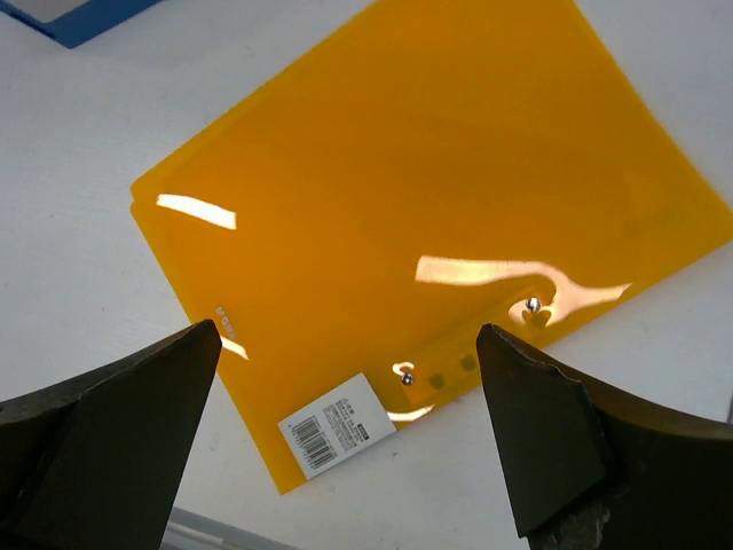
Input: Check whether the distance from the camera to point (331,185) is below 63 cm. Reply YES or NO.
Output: YES
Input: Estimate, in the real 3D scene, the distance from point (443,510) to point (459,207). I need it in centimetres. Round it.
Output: 19 cm
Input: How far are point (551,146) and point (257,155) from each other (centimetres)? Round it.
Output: 19 cm
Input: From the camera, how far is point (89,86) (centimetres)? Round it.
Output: 34 cm
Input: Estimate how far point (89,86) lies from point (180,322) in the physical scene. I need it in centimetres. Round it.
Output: 20 cm
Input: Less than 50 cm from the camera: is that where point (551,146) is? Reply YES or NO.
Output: YES
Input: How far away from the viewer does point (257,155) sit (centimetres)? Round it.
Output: 31 cm
